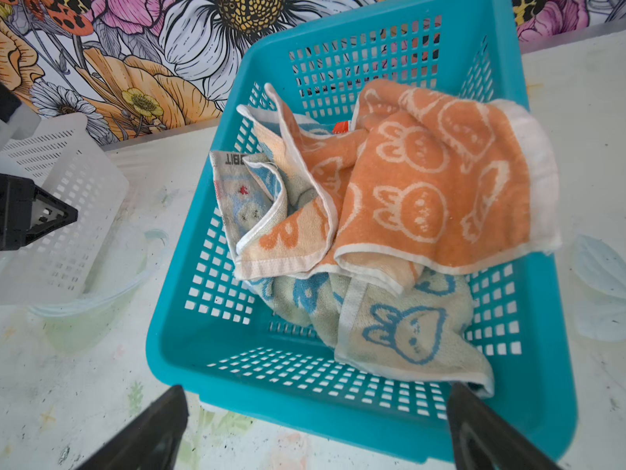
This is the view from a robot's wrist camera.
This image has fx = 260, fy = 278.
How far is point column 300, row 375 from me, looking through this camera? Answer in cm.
18.9 centimeters

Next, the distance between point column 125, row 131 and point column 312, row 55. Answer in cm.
45.8 centimeters

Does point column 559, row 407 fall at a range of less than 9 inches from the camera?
yes

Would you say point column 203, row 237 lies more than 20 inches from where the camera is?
no

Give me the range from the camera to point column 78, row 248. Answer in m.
0.379 meters

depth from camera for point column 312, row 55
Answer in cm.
31.7 centimeters

